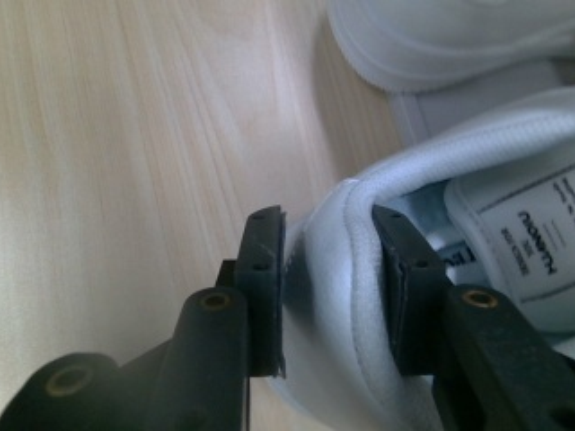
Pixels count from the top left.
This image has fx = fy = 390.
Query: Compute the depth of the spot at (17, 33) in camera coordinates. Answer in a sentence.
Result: From the viewpoint of this photo, the spot at (17, 33) is 19.3 centimetres away.
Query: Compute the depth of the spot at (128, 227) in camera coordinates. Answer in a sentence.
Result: From the viewpoint of this photo, the spot at (128, 227) is 18.2 centimetres away.
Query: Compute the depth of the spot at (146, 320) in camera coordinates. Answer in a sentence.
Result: From the viewpoint of this photo, the spot at (146, 320) is 17.5 centimetres away.
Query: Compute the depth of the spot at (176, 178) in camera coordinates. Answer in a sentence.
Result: From the viewpoint of this photo, the spot at (176, 178) is 19.0 centimetres away.
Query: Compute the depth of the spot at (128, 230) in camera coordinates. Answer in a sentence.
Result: From the viewpoint of this photo, the spot at (128, 230) is 18.2 centimetres away.
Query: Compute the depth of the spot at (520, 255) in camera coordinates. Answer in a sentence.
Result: From the viewpoint of this photo, the spot at (520, 255) is 13.5 centimetres away.
